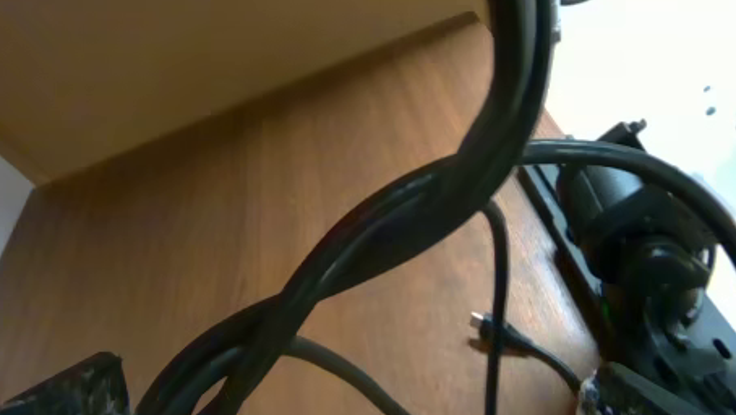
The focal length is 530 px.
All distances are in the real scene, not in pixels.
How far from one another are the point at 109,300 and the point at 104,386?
62.6cm

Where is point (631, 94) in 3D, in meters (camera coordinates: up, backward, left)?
(0.403, -1.868, -0.941)

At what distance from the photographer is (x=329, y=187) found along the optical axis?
25.44 inches

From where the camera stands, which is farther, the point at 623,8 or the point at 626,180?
the point at 623,8

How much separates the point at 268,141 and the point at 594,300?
0.500 m

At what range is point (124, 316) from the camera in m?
0.616

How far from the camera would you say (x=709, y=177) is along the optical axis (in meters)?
0.268

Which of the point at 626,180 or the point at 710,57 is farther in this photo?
the point at 710,57

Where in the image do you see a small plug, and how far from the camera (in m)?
[483,333], 0.449 m

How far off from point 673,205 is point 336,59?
637 mm

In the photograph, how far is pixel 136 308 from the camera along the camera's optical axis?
61.9 centimetres

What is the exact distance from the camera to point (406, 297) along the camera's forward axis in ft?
1.646

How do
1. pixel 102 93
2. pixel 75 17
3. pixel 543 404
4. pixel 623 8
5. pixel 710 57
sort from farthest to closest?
pixel 623 8
pixel 710 57
pixel 102 93
pixel 75 17
pixel 543 404

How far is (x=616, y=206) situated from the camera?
0.296 m

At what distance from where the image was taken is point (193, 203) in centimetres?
72.0

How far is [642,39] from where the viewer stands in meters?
2.045

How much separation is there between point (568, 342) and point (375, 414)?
0.167 m

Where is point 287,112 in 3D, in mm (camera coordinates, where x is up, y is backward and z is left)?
(143, -793, 121)
